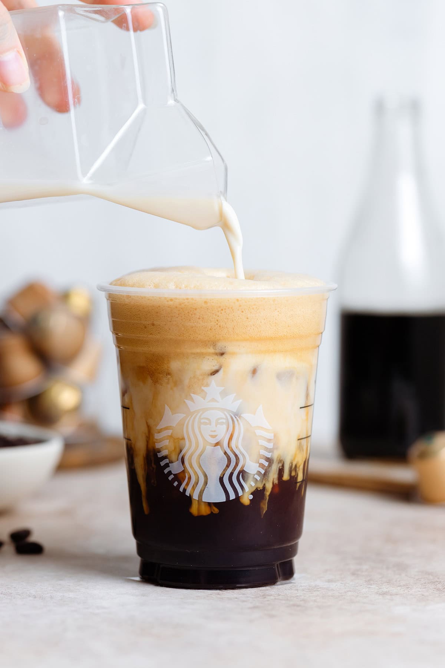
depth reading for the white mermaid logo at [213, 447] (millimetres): 497
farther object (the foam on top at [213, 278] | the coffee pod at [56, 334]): coffee pod
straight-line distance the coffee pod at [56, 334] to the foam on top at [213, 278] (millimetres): 300
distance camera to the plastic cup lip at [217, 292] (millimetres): 486
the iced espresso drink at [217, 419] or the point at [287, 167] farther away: point at [287, 167]
